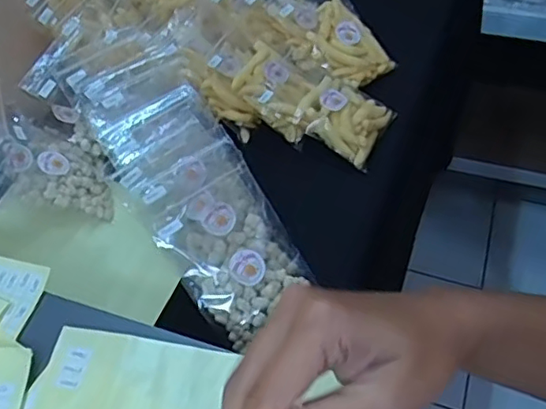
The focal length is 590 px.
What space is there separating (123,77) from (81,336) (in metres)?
0.257

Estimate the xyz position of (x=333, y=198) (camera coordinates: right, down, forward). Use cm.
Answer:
(6.4, -0.7, 62.7)

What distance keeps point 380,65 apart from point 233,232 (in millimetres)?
285

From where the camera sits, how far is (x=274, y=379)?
220 millimetres

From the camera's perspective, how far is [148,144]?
0.514 meters

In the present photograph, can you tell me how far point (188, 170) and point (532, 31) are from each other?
37.26 inches

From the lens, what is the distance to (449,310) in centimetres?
26.4

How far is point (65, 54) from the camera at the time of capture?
0.598 metres

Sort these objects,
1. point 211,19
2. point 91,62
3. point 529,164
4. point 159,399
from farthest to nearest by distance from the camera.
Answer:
point 529,164 → point 211,19 → point 91,62 → point 159,399

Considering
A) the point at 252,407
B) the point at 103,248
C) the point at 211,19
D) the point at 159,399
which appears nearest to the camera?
the point at 252,407

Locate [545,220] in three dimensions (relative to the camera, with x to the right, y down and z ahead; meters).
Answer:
(0.720, 0.040, 1.571)

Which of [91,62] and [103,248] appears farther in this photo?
[91,62]

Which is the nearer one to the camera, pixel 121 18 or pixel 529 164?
pixel 121 18

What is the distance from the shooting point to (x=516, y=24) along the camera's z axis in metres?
1.173

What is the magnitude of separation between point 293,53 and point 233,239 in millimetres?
249

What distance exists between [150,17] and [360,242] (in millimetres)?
351

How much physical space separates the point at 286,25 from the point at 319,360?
19.54 inches

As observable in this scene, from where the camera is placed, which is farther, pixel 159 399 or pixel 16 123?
pixel 16 123

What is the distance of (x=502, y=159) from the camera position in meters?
1.466

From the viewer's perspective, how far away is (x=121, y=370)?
0.395m

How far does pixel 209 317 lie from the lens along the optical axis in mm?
475

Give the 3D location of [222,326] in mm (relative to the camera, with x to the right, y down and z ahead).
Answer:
(-40, 97, 474)

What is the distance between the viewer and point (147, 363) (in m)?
0.397
